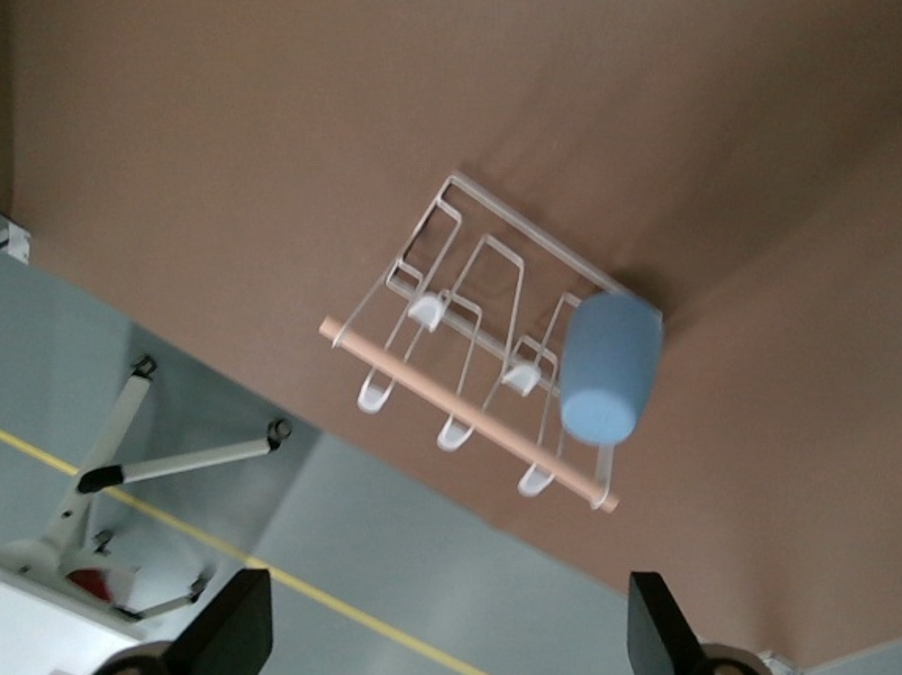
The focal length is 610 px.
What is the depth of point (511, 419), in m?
0.665
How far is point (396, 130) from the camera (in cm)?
49.4
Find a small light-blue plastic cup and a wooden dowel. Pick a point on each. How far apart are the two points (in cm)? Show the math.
Small light-blue plastic cup: pixel (613, 347), depth: about 45.9 cm
Wooden dowel: pixel (404, 374), depth: about 42.0 cm
Difference across the image: about 15.4 cm
Depth difference = 45.9 - 42.0 = 3.9 cm
Distance = sqrt(difference across the image^2 + depth difference^2) = sqrt(15.4^2 + 3.9^2) = 15.9 cm
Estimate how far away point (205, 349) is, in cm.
70.7
